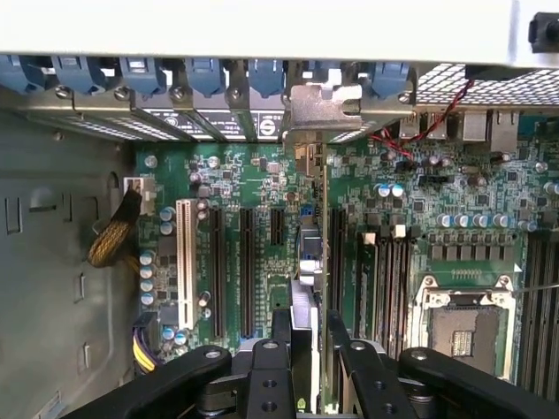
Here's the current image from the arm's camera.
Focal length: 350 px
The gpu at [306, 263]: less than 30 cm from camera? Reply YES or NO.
YES
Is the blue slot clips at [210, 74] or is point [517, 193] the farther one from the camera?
point [517, 193]
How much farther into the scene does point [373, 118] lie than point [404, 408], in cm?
~6.3 cm
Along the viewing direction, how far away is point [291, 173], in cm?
~23.7 cm
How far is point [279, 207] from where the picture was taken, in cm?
~23.8 cm
